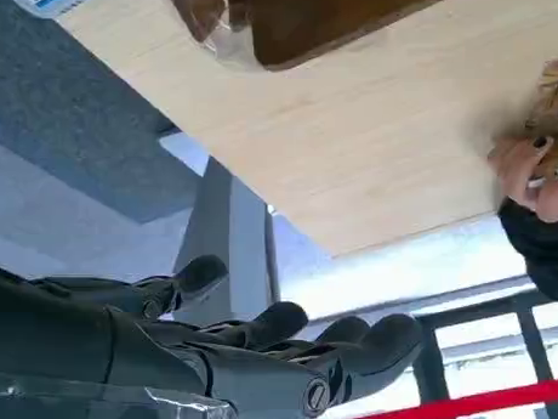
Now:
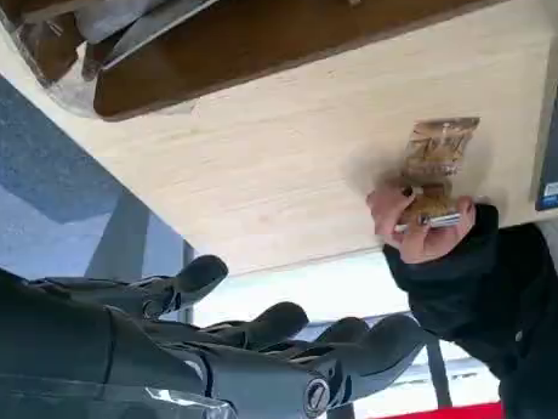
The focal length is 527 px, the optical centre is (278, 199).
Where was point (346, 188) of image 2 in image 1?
[461, 150]
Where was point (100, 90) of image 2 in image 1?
[257, 38]
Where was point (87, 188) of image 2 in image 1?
[165, 188]
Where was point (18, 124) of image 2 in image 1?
[95, 131]
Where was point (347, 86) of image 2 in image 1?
[472, 29]
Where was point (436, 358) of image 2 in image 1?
[530, 328]
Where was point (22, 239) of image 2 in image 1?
[107, 243]
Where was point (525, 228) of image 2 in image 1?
out of view
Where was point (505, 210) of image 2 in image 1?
out of view
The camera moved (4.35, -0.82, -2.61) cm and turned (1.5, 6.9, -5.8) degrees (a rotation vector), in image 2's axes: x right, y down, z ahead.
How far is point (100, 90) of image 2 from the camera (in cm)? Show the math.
In image 1: (257, 38)
Lens distortion: small
Corrected for the turn = (257, 38) rotated by (-1.5, -6.9, 5.8) degrees = (209, 47)
Disparity in x = 209 − 100 = 109 px
Pixels from centre = 209 − 278 = -69 px
Depth = (focal length × move right − pixels from centre × move ahead) / disparity = (527 × 4.35 − (-69) × (-2.61)) / 109 = (2292.45 − 180.09) / 109 = 2112.36 / 109 = 19.4 cm
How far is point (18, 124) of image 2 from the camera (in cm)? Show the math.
In image 1: (95, 131)
Lens distortion: small
Corrected for the turn = (95, 131) rotated by (-1.5, -6.9, 5.8) degrees = (29, 120)
Disparity in x = 29 − 18 = 11 px
Pixels from centre = 29 − 278 = -249 px
Depth = (focal length × move right − pixels from centre × move ahead) / disparity = (527 × 4.35 − (-249) × (-2.61)) / 11 = (2292.45 − 649.89) / 11 = 1642.56 / 11 = 149.3 cm
